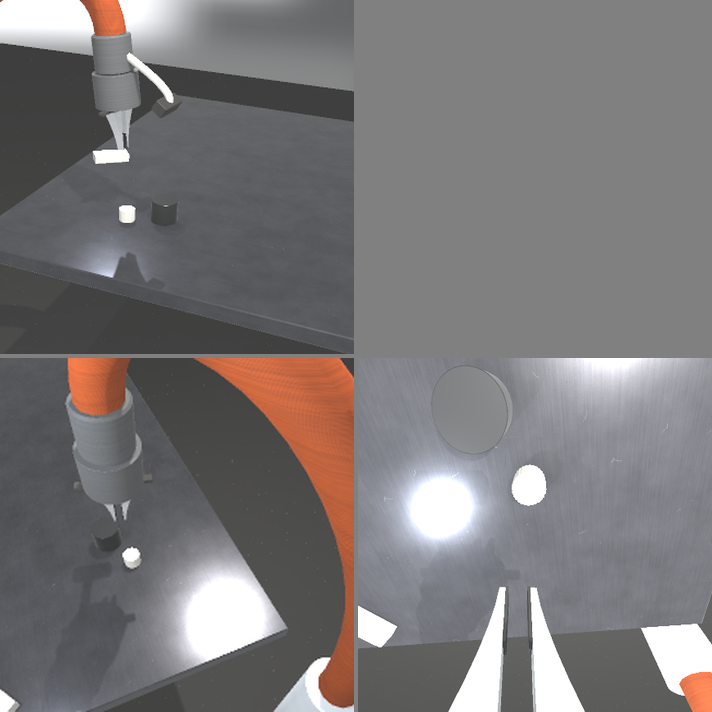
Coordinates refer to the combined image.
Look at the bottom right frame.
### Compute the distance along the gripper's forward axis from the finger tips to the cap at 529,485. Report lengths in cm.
12.4

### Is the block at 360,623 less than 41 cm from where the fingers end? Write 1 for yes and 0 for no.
1

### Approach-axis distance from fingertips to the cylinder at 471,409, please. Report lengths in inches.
4.4

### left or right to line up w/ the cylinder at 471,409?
left

